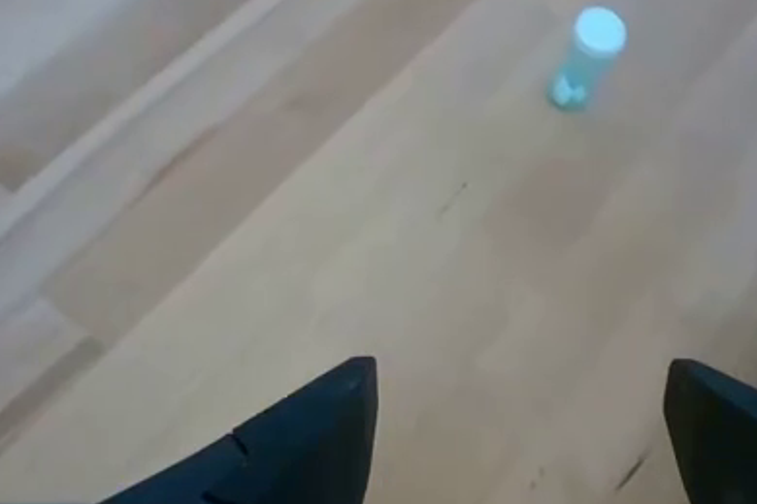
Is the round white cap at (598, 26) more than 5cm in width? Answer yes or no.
No
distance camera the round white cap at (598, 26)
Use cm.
32.2cm from the camera.
